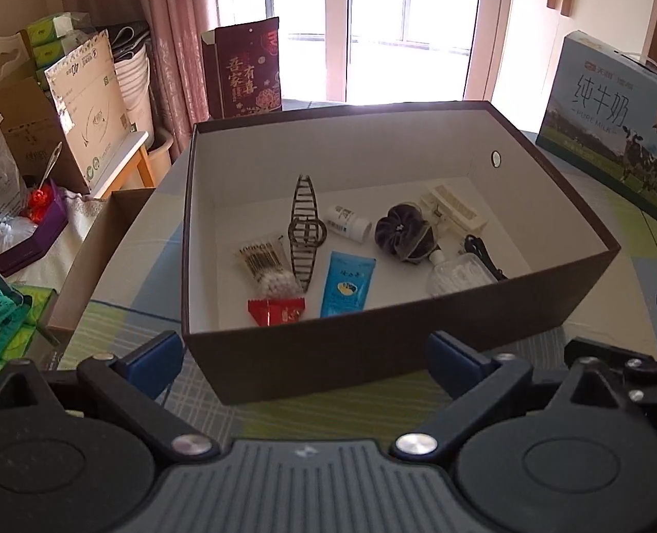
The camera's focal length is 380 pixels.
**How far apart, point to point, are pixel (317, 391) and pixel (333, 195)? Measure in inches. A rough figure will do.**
10 in

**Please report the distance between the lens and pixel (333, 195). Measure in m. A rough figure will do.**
0.46 m

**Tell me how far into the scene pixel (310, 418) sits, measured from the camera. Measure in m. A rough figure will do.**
0.30 m

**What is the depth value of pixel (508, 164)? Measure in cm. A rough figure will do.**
40 cm

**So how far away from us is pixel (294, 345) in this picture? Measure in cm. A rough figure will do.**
23 cm

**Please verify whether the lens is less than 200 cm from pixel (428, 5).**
yes

